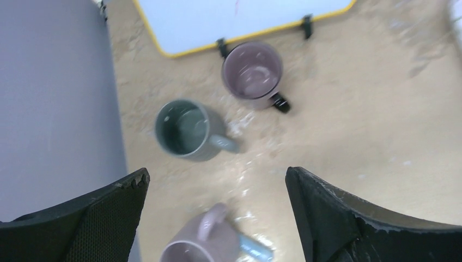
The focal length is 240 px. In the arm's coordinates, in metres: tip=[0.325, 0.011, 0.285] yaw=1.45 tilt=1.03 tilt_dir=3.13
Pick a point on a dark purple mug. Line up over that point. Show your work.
Dark purple mug: pixel (252, 71)
Going straight down, the gripper lands at: (257, 177)
Gap right in the image ≈ -0.001 m
Gap up in the image ≈ 0.171 m
Image right, in the arm's axes = (cos(yaw), sin(yaw)) = (cos(1.45), sin(1.45)) = (0.121, 0.993)
Image up, in the arm's axes = (-sin(yaw), cos(yaw)) = (-0.993, 0.121)
Move = gap right · image right + gap up · image up = -0.001 · (0.121, 0.993) + 0.171 · (-0.993, 0.121) = (-0.170, 0.020) m
Goal = tip + move = (0.325, 0.011) + (-0.170, 0.020) = (0.155, 0.031) m
Length of the move = √((-0.170)² + 0.020²) = 0.171 m
Lined up already (within 0.02 m)? 0.171 ≥ 0.02, so no
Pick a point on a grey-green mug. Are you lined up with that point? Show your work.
Grey-green mug: pixel (182, 129)
Going straight down, the gripper lands at: (257, 177)
Gap right in the image ≈ -0.135 m
Gap up in the image ≈ 0.085 m
Image right, in the arm's axes = (cos(yaw), sin(yaw)) = (cos(1.45), sin(1.45)) = (0.121, 0.993)
Image up, in the arm's axes = (-sin(yaw), cos(yaw)) = (-0.993, 0.121)
Move = gap right · image right + gap up · image up = -0.135 · (0.121, 0.993) + 0.085 · (-0.993, 0.121) = (-0.101, -0.124) m
Goal = tip + move = (0.325, 0.011) + (-0.101, -0.124) = (0.224, -0.113) m
Length of the move = √((-0.101)² + (-0.124)²) = 0.160 m
Lined up (within 0.02 m)? 0.160 ≥ 0.02, so no
